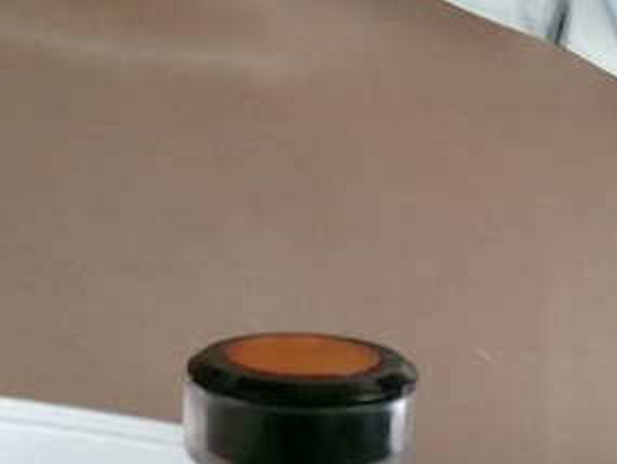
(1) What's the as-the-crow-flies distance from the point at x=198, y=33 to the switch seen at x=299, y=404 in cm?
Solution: Approx. 48.0 cm.
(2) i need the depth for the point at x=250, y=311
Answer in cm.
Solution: Approx. 55.3 cm.
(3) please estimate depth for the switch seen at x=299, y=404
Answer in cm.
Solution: Approx. 11.4 cm.
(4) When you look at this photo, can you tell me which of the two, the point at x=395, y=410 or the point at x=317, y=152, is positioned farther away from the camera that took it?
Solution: The point at x=317, y=152.
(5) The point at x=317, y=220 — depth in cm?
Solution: Approx. 59.5 cm.
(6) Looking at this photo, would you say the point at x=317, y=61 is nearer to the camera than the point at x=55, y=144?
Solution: No.
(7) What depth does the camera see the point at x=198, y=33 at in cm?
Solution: Approx. 56.3 cm.
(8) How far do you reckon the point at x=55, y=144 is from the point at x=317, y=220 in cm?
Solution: Approx. 18.5 cm.
